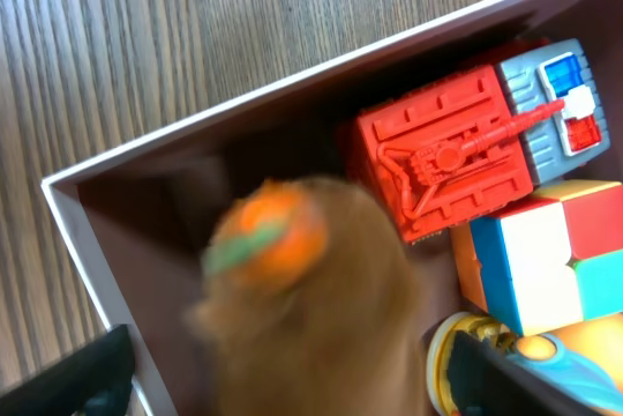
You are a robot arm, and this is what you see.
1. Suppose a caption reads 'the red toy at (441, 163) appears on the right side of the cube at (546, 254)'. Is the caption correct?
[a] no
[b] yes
[a]
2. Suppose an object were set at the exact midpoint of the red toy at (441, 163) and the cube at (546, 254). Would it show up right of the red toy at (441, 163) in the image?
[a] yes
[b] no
[a]
